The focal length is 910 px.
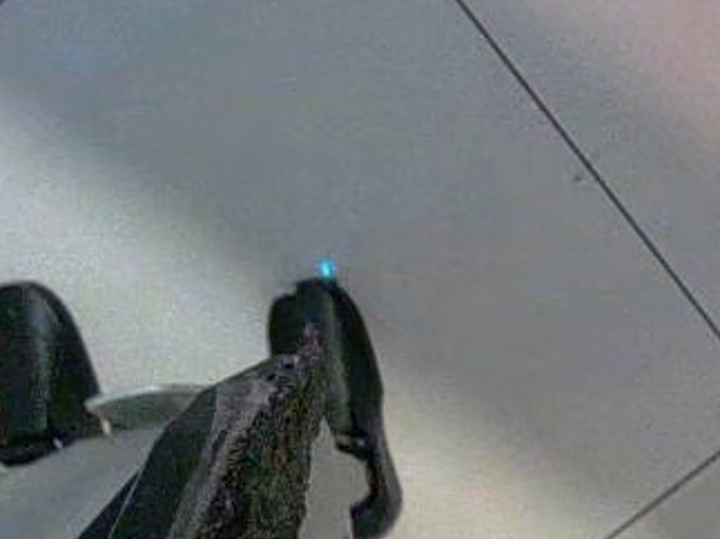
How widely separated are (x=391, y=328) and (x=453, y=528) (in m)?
0.160

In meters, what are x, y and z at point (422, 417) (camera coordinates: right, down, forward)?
(0.048, 0.111, 0.679)

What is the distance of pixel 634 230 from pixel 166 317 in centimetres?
34.6

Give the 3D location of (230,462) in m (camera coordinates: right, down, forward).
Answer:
(-0.012, 0.018, 0.088)

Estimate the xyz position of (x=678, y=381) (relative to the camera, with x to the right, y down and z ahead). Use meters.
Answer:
(0.241, 0.085, 0.656)

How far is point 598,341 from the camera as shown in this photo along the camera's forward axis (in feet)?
2.164

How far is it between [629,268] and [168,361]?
342 mm

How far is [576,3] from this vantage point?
0.646 meters

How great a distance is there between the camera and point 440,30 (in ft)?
2.136

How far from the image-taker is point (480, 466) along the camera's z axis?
673 mm

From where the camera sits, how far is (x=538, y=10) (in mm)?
646

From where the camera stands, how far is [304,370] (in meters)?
0.112

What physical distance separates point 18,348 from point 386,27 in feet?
1.138

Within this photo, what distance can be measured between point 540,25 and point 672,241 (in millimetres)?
185

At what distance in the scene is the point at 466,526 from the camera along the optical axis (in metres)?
0.675

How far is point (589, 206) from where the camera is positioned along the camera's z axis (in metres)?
0.646

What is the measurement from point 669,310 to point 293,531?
1.954ft

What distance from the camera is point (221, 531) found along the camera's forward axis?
0.083 meters
